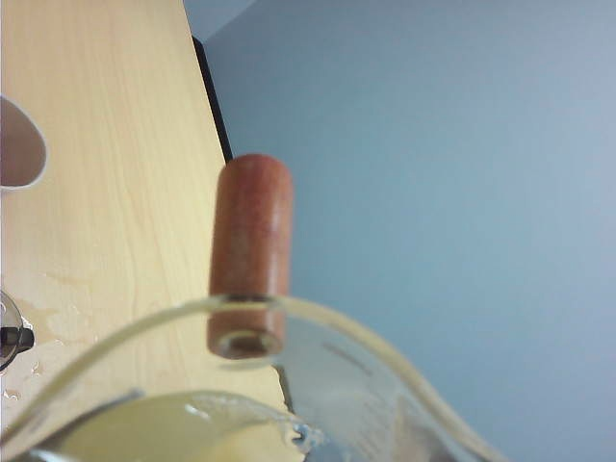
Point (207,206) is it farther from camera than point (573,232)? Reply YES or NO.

NO.

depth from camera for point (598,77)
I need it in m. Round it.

About 1.3 meters.

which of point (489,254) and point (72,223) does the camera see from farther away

Point (489,254).

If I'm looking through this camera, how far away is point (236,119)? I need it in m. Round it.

About 2.2 meters.

